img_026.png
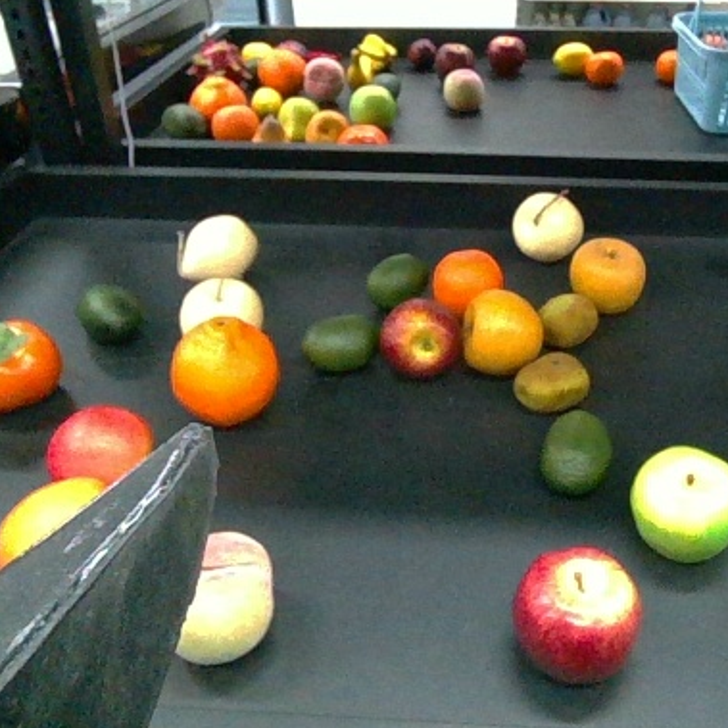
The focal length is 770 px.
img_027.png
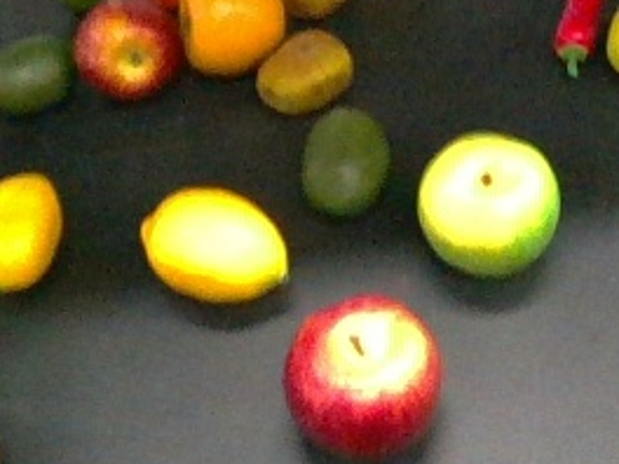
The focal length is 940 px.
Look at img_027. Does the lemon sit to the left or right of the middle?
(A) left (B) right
A

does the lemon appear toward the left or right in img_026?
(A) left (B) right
B

